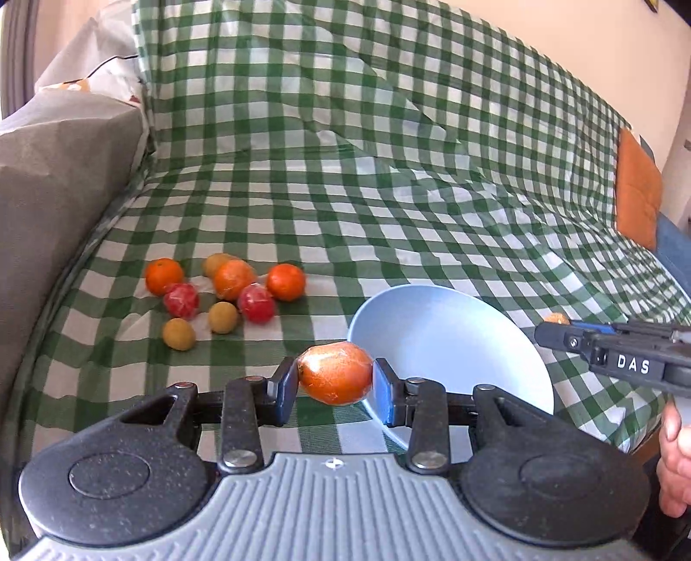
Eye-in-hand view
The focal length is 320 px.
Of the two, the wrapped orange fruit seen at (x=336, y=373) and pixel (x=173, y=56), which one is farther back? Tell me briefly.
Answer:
Pixel (x=173, y=56) is the farther one.
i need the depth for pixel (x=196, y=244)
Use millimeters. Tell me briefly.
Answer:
Roughly 337mm.
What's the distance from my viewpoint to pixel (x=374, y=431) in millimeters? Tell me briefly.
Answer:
The depth is 217mm.
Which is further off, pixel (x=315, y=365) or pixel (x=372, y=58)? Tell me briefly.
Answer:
Farther: pixel (x=372, y=58)
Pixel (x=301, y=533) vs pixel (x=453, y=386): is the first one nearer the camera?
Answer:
yes
